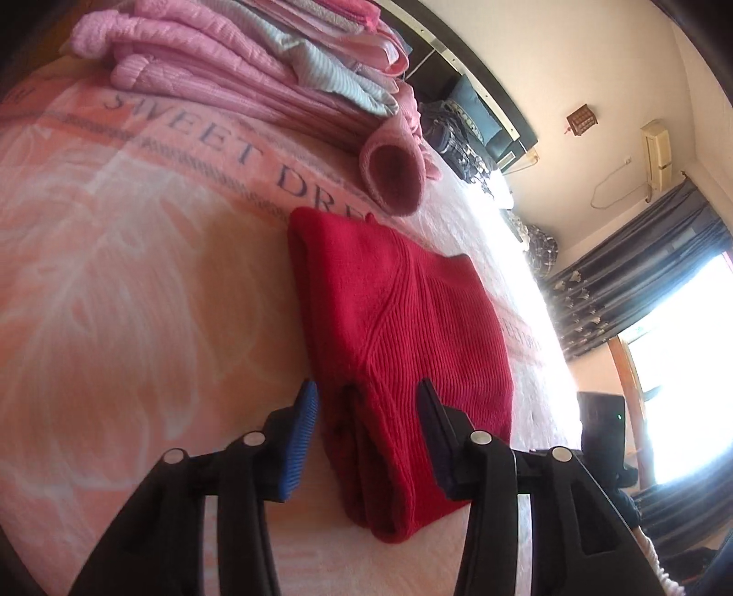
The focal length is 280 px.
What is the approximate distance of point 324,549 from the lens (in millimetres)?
111

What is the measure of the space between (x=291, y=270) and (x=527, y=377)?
47.4 cm

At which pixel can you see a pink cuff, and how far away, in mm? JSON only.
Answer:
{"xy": [394, 174], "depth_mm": 332}

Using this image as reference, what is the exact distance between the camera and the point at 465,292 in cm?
28.8

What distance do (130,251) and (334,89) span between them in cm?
25.9

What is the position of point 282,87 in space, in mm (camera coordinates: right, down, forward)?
(-92, -248, 229)

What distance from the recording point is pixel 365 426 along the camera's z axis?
0.462 ft

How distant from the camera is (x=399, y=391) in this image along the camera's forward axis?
16.0cm

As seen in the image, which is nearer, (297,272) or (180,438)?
(180,438)

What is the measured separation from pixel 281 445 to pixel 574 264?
10.406ft

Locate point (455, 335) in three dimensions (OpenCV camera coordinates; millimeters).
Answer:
(79, 22, 241)

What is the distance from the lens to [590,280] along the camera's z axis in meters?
2.136

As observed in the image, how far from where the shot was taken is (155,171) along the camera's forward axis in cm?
14.0

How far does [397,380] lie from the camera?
16.4 centimetres

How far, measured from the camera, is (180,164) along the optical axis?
0.516ft

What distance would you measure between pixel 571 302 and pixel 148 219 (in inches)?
120.57

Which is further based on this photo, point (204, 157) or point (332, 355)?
point (204, 157)

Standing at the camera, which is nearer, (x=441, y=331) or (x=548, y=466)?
(x=548, y=466)
